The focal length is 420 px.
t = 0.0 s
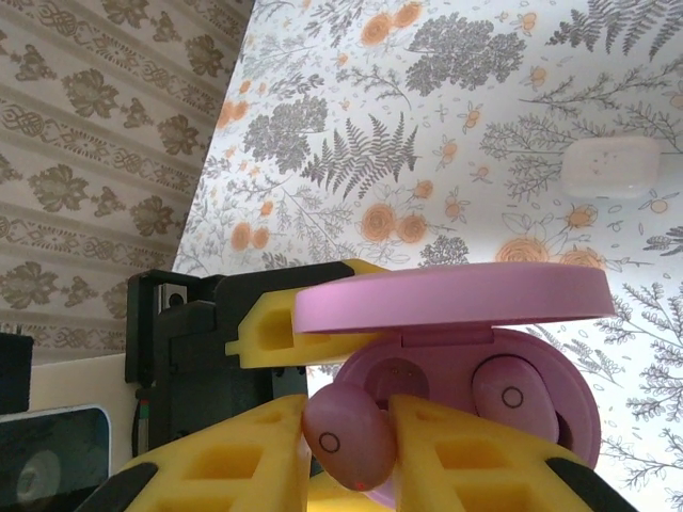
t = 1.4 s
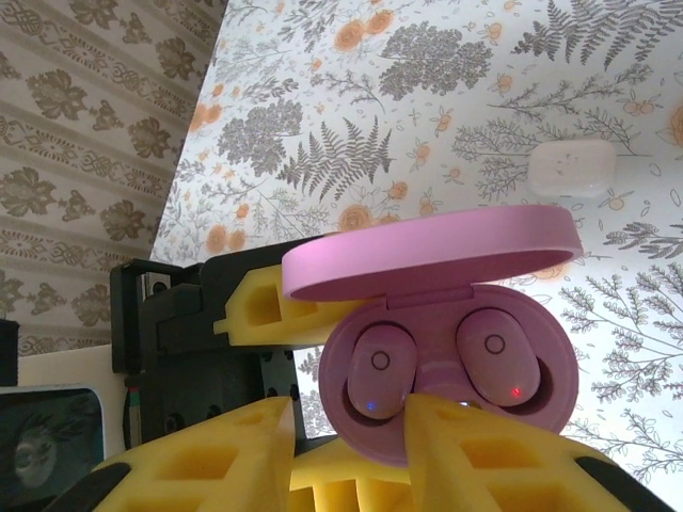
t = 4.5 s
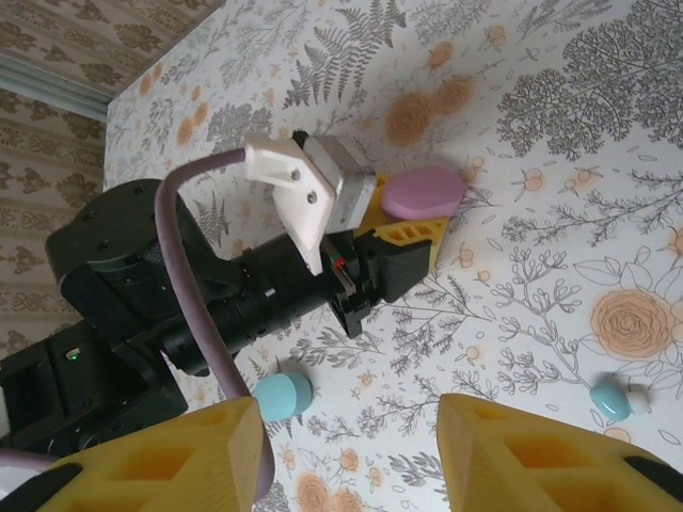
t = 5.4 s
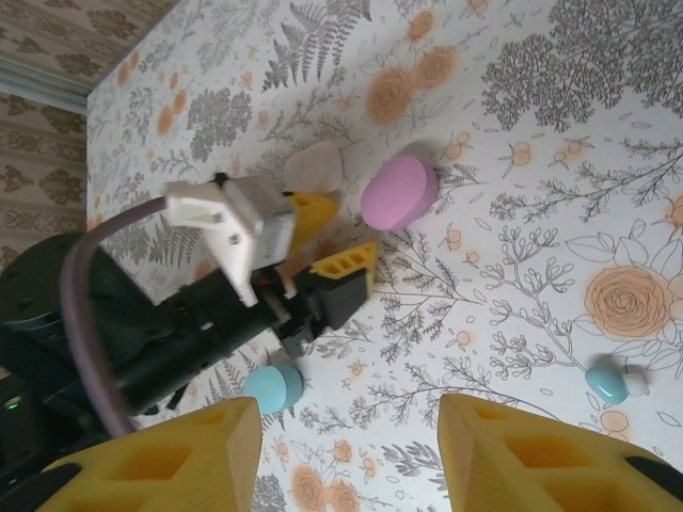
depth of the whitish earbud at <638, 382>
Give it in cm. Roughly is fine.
22
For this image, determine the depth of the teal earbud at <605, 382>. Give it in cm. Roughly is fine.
22
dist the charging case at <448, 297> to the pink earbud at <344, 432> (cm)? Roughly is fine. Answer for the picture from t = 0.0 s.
3
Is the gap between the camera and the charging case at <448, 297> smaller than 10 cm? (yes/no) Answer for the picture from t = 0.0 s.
yes
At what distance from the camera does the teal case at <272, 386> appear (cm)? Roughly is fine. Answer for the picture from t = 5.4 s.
36
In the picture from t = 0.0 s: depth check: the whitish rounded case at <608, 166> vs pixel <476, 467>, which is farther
whitish rounded case at <608, 166>
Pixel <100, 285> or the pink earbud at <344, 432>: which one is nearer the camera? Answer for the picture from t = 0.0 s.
pink earbud at <344, 432>
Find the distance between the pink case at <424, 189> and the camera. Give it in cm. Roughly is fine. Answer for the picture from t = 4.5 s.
29
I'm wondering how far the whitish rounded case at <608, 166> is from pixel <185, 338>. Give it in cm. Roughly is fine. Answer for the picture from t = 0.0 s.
30
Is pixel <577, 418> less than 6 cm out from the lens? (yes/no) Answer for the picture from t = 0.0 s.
no
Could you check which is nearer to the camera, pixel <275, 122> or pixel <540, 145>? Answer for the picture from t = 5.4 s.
pixel <540, 145>
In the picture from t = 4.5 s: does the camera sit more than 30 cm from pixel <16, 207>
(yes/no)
yes
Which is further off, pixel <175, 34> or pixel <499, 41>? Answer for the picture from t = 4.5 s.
pixel <175, 34>
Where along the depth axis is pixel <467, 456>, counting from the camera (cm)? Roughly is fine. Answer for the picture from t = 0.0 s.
7
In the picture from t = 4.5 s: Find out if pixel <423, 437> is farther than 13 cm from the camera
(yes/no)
yes
